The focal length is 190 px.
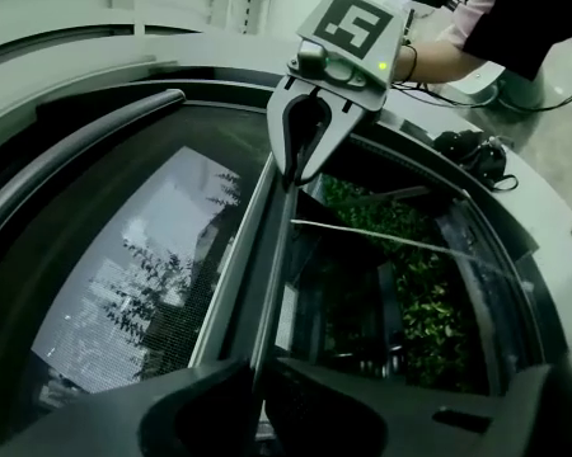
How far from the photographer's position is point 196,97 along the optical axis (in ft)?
1.30

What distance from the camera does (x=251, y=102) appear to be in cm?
41.4

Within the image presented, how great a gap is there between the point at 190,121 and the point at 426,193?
58.3cm

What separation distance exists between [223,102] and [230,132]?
19.9 centimetres

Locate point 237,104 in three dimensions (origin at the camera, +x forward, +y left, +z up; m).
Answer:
(0.403, 0.101, 0.287)

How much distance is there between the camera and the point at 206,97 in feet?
1.31

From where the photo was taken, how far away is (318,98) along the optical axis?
186 millimetres

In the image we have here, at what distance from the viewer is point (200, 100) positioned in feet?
1.29

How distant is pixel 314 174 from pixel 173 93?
1.294 feet

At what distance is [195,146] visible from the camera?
237 mm

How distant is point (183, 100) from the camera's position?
374 millimetres

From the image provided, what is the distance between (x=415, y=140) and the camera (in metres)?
0.45

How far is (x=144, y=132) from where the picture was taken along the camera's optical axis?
246 mm

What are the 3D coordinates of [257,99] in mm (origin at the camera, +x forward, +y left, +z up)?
(412, 57, 302)

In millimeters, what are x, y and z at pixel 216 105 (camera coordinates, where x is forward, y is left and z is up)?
(386, 143, 281)

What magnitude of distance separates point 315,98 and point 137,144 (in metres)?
0.24
